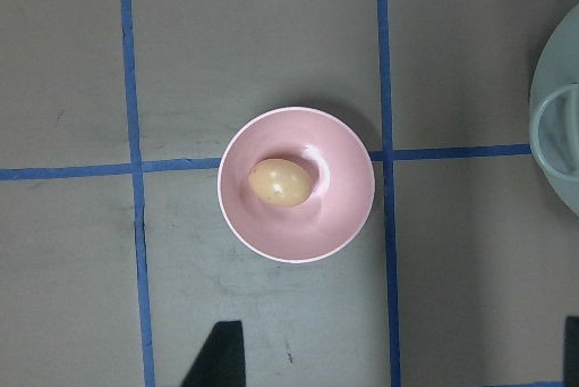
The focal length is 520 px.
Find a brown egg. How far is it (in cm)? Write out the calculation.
Position in the image: (281, 183)
Edge pixels: (249, 182), (312, 182)
Size in pixels = 312 - 249 = 63 px
Real size ≈ 5.6 cm
Depth = focal length × real size / size in pixels = 520 × 5.6 / 63 = 46.2 cm
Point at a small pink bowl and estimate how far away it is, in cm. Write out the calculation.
Position in the image: (299, 234)
Edge pixels: (226, 149), (365, 219)
Size in pixels = √((365 - 226)² + (219 - 149)²) = 156 px
Real size ≈ 13.4 cm
Depth = focal length × real size / size in pixels = 520 × 13.4 / 156 = 44.7 cm
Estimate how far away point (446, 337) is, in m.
0.52
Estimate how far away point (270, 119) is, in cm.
45.8
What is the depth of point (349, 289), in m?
0.51
